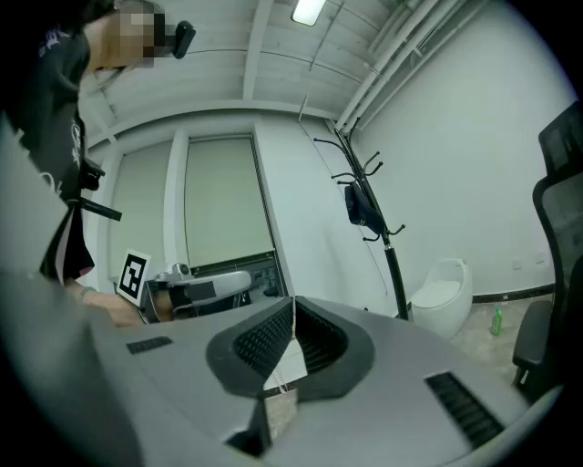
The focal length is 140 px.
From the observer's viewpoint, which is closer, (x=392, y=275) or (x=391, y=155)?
(x=392, y=275)

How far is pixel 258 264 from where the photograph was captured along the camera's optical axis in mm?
1221

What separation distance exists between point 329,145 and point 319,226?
1.165m

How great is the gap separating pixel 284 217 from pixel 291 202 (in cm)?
16.7

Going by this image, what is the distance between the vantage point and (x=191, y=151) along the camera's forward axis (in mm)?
1239

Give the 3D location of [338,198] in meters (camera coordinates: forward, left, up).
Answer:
(1.368, -0.481, 0.344)

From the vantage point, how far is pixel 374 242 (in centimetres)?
136.0

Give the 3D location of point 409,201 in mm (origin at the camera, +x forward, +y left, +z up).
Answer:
(1366, -1436, 372)

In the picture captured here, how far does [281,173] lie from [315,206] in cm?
44.5

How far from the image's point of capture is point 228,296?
0.152 metres

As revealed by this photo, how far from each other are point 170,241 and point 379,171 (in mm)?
2446

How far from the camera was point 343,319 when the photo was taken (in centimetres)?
7.0

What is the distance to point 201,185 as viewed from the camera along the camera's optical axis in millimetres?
1184

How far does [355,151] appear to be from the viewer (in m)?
1.742

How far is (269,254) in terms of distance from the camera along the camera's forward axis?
1.260m

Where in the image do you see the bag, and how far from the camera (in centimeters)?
(361, 205), 61.2 centimeters

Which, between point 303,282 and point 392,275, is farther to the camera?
point 303,282

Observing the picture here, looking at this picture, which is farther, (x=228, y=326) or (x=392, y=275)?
(x=392, y=275)
